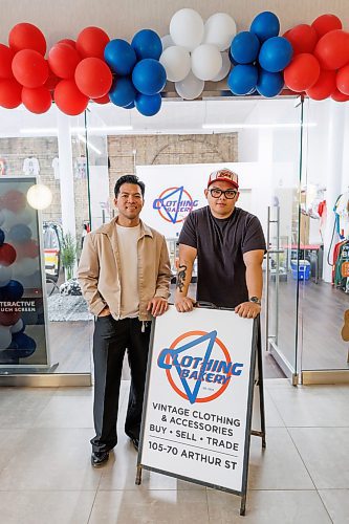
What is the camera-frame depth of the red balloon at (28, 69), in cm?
225.0
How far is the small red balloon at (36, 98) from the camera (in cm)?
239.8
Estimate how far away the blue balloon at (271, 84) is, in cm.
239.1
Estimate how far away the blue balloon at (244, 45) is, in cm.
230.9
